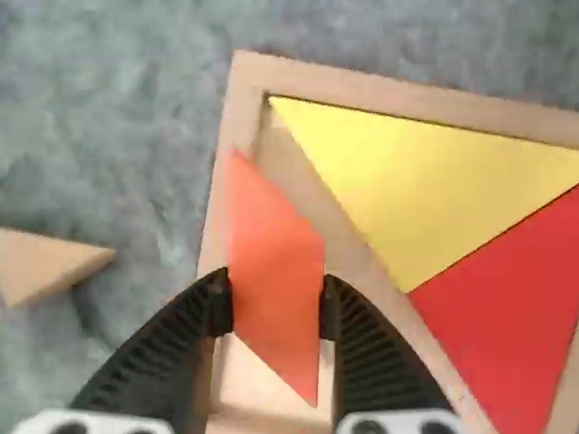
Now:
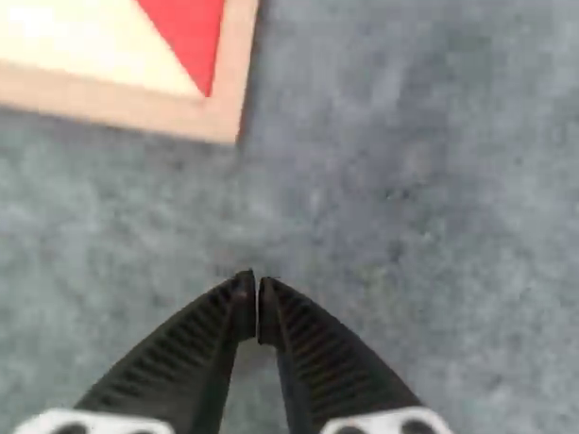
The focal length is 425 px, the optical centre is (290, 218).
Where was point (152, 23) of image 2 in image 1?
[479, 407]
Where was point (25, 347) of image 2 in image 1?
out of view
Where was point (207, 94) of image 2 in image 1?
out of view
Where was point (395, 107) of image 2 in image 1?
out of view
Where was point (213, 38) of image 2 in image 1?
[537, 425]
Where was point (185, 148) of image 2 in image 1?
out of view
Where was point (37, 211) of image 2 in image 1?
out of view
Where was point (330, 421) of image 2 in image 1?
on the gripper
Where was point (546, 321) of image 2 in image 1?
out of view
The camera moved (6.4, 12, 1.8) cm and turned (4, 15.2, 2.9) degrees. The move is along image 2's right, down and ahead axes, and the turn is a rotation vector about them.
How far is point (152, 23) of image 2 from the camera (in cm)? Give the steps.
Same point in image 1: (479, 407)
Lens distortion: small
Corrected for the turn = (479, 407) rotated by (-4, -15.2, -2.9) degrees = (369, 420)
Parallax in y = 420 - 23 = 397 px
Pixels from centre = 420 - 218 = 202 px
Depth = (focal length * move down - pixels from centre * move ahead) / parallax = (425 * 12 - 202 * 1.8) / 397 = (5100 - 363.6) / 397 = 4736.4 / 397 = 11.9 cm
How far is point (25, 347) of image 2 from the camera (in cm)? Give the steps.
Same point in image 1: out of view, so can't triangulate
Estimated depth: about 12.1 cm
